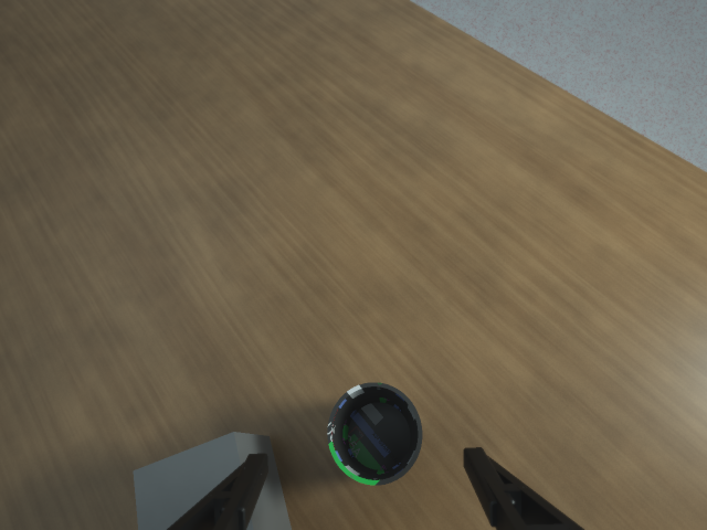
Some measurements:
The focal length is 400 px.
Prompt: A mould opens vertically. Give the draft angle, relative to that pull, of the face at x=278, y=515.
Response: 0°

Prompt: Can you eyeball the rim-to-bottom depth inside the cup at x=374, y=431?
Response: 2.0 in

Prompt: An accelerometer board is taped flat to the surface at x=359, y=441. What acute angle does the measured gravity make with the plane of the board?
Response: 90°

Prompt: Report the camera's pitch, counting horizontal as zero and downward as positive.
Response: 64°

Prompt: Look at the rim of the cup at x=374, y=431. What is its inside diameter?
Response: 1.7 in

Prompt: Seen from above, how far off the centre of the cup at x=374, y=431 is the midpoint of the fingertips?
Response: 0.5 in

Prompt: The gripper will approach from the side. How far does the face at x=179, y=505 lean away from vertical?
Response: 90°

